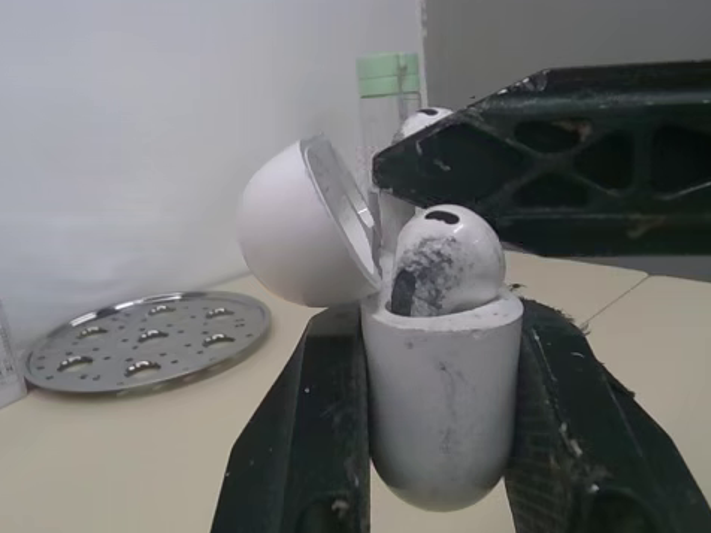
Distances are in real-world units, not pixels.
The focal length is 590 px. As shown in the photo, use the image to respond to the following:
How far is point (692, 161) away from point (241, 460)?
6.8cm

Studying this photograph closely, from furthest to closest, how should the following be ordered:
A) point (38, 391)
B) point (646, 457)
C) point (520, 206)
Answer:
point (38, 391) → point (520, 206) → point (646, 457)

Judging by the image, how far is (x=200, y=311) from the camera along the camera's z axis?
63.8cm

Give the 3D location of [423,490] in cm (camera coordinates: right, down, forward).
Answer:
(0.9, 2.8, 7.3)

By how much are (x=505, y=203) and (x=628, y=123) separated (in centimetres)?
1.9

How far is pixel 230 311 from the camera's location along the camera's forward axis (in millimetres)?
629

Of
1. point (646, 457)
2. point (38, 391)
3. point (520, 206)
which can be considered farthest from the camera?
point (38, 391)

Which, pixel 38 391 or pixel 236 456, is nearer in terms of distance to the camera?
pixel 236 456

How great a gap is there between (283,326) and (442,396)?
1.791ft

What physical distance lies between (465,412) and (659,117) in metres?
0.045

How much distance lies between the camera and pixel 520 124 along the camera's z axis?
0.255ft

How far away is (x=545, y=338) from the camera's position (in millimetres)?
72

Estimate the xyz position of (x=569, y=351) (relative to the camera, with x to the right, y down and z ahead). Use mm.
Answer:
(26, 10, 70)

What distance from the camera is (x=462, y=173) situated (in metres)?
0.083

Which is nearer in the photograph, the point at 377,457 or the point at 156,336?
the point at 377,457

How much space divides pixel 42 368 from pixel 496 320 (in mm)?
581

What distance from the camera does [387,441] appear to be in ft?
0.242

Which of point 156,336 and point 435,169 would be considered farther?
point 156,336

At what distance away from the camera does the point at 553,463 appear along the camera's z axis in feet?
0.202

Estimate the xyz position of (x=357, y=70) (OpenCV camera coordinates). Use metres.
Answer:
(0.002, -0.238, 0.707)

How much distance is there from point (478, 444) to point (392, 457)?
0.44 inches

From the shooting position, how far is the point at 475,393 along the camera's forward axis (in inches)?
2.74

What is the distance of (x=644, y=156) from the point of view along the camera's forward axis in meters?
0.075
